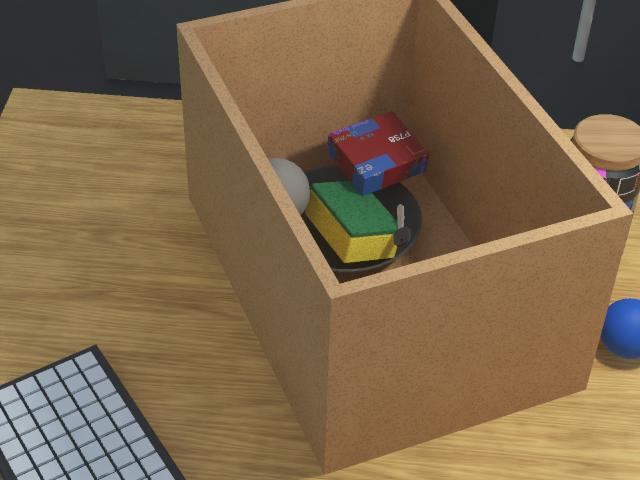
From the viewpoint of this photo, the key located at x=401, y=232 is 118.1 centimetres away.
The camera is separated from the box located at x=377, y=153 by 122.9 centimetres.
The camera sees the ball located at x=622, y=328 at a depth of 111.9 centimetres.
